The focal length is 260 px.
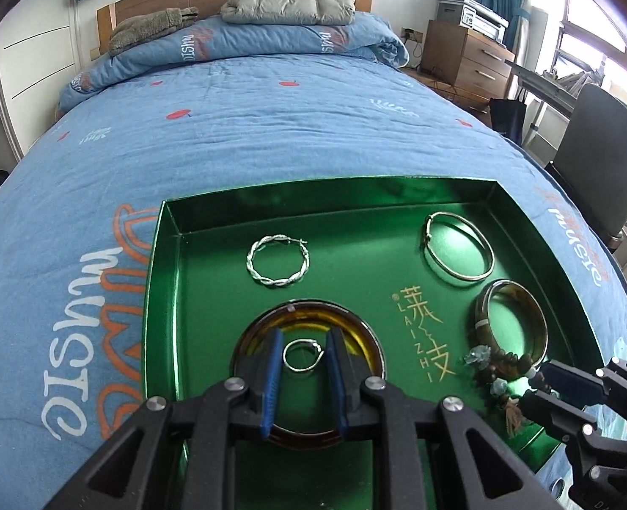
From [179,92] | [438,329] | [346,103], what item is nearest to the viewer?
[438,329]

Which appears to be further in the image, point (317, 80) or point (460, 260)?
point (317, 80)

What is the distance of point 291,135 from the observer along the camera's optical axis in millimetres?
290

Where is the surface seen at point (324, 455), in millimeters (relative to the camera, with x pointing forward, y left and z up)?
(95, -6, -94)

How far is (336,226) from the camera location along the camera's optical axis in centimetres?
18.5

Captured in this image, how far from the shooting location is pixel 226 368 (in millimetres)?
119

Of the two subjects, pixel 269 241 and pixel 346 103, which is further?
pixel 346 103

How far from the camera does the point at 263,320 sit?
0.401 feet

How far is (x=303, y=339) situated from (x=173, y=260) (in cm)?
9.5

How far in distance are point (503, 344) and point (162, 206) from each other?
0.808 ft

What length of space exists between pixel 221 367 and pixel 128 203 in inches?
7.05

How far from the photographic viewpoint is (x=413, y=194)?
7.85 inches

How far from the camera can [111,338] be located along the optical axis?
0.386 ft

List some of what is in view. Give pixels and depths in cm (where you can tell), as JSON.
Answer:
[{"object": "green tray", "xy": [375, 200], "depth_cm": 19.5}, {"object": "twisted silver hoop", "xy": [277, 260]}, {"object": "brown bangle", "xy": [511, 319]}, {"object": "beaded bracelet", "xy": [500, 374]}, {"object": "plain silver bangle", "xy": [457, 247]}, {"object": "small silver ring", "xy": [301, 355]}]

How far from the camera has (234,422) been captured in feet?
0.208

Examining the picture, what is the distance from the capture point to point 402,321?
0.144 meters

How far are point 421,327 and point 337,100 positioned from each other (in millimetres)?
418

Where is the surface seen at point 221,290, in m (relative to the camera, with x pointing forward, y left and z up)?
(0.147, 0.055, -0.021)
